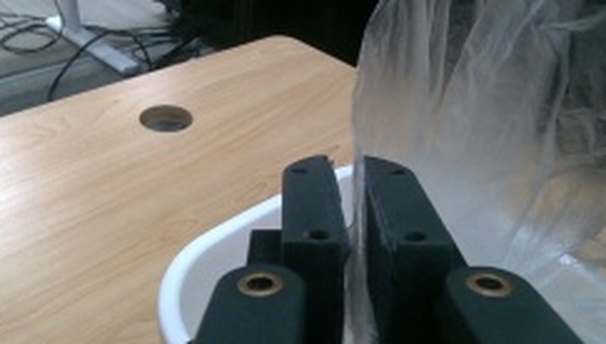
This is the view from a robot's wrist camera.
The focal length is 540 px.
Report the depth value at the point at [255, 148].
49.2cm
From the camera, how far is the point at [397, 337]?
7.9cm
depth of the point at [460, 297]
6.8cm
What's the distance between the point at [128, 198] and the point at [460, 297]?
37.9cm
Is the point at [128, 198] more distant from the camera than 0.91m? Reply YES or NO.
NO
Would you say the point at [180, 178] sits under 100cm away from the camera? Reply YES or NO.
YES
